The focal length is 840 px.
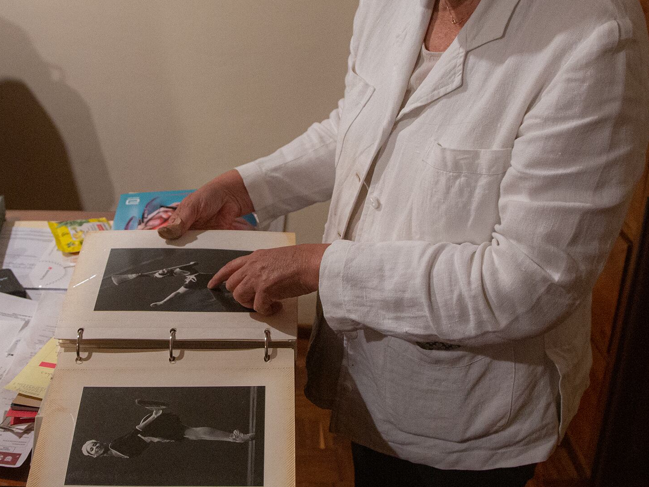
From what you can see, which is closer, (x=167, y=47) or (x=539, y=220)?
(x=539, y=220)

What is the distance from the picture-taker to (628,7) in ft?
2.96

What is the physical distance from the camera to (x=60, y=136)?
7.85ft

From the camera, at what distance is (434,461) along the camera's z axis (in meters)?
1.12

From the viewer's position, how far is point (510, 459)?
1.11 m

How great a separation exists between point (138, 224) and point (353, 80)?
0.46 meters

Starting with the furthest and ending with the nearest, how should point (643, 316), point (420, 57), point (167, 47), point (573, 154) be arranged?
point (167, 47) > point (643, 316) > point (420, 57) > point (573, 154)

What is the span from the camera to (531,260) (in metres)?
0.91

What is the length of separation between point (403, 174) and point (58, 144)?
1654mm

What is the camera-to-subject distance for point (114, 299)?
3.46 feet

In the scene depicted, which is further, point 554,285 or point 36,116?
point 36,116

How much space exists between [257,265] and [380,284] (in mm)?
161

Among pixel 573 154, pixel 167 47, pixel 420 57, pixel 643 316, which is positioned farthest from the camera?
pixel 167 47

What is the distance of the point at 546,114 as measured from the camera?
885 mm

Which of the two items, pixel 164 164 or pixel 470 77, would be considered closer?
pixel 470 77

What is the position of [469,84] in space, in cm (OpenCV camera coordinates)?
(16, -18, 97)

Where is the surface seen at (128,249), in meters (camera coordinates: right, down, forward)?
(-0.28, 0.01, 1.16)

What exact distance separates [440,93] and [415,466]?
50cm

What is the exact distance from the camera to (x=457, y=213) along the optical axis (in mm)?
969

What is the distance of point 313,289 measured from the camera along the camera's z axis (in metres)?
1.03

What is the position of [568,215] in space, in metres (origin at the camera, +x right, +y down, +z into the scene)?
(0.25, -0.03, 0.89)

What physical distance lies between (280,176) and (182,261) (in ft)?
0.73

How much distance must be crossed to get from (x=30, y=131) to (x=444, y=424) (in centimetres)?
172
